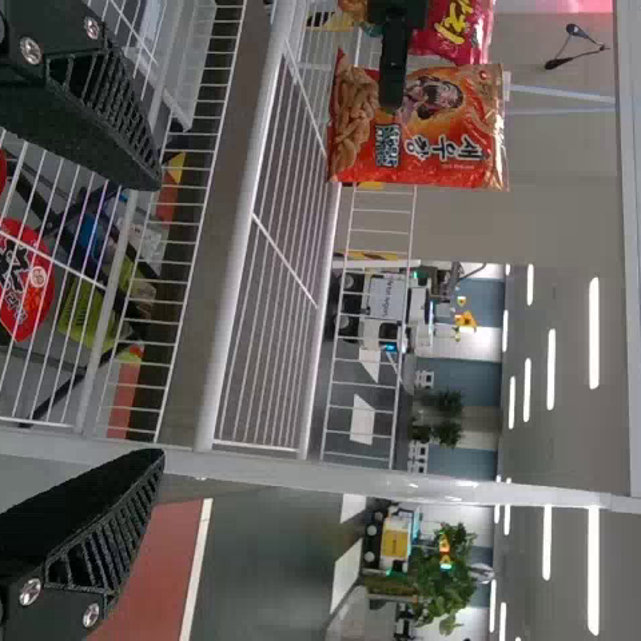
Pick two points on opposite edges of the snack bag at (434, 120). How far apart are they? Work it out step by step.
Real span ≈ 20.5 cm
Endpoints: (331, 116), (503, 124)
Apparent span = √((503 - 331)² + (124 - 116)²) = 172 px
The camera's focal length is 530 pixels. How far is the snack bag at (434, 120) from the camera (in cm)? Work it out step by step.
Distance = focal length × real span / apparent span = 530 × 20.5 / 172 = 63.2 cm
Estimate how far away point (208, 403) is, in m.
0.340
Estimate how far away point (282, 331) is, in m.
0.493
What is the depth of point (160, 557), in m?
2.130
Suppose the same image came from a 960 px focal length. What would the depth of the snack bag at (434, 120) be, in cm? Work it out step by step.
Distance = focal length × real span / apparent span = 960 × 20.5 / 172 = 114.4 cm
